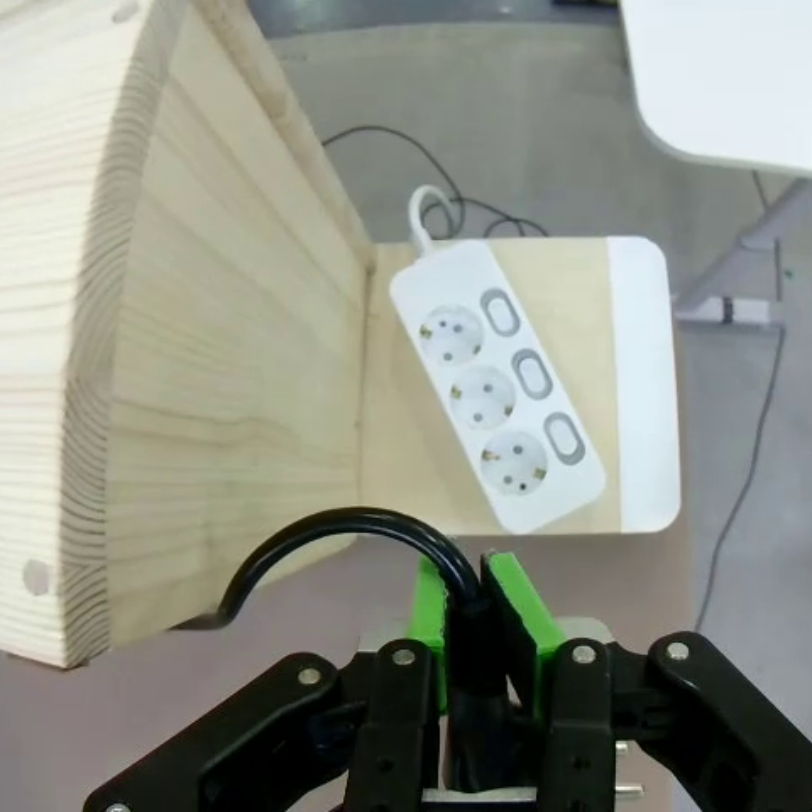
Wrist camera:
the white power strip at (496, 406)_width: 6.7 centimeters
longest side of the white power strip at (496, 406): 17.4 centimeters
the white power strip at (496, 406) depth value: 34.9 centimeters
